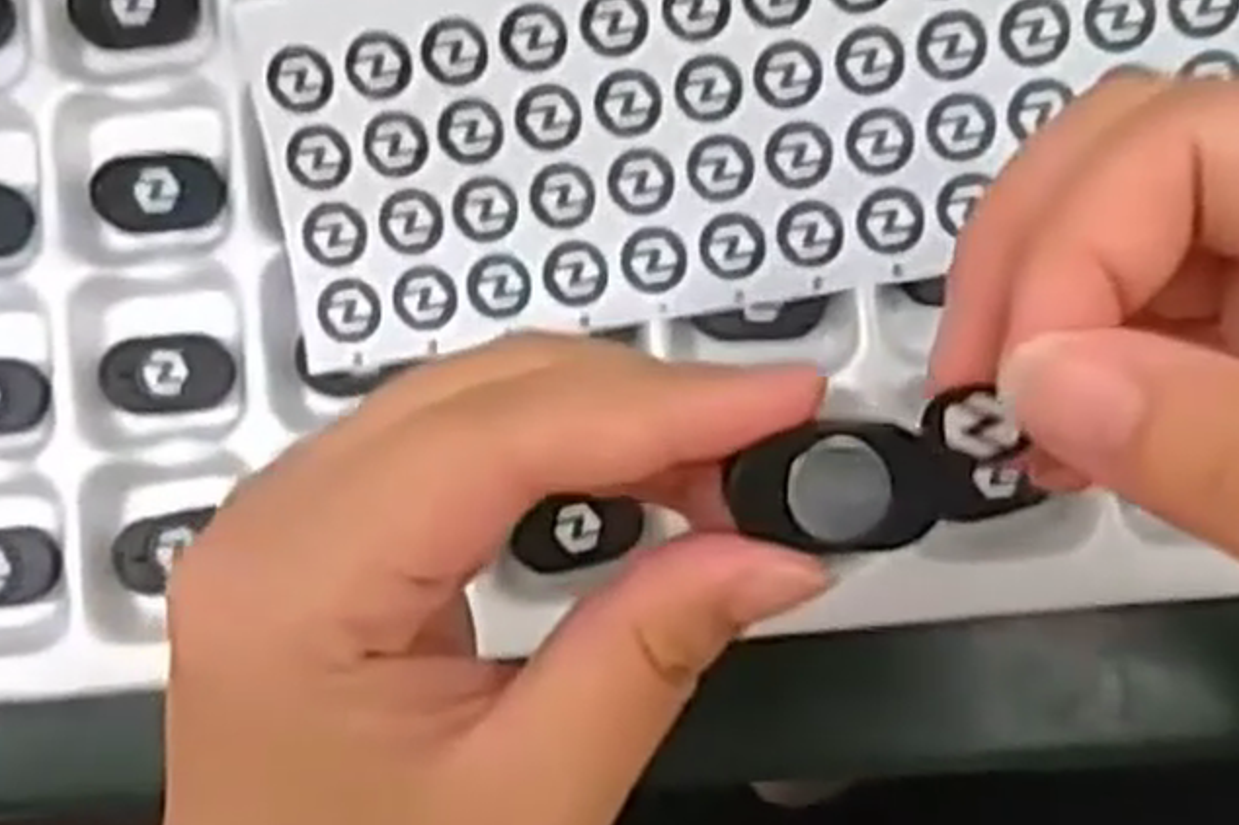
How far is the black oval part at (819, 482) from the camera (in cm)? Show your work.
Opposite edges: (720, 490), (944, 490)
Physical size ≈ 3.0 cm
Size in the image = 944 − 720 = 224 px
Focal length ≈ 1460 px
Depth = focal length × physical size / size in the image = 1460 × 3.0 / 224 = 19.6 cm
